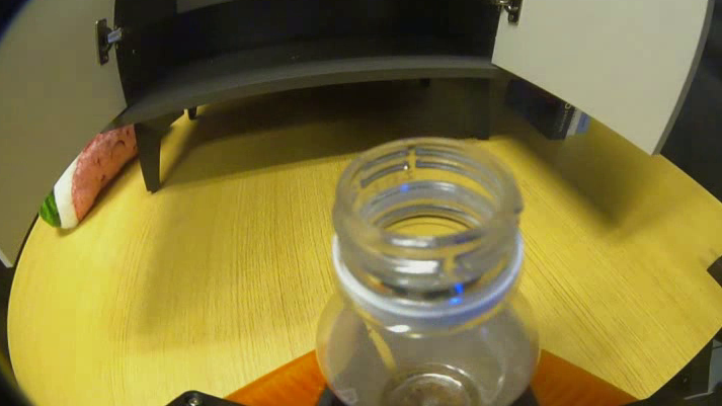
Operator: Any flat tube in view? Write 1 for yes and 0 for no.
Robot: 0
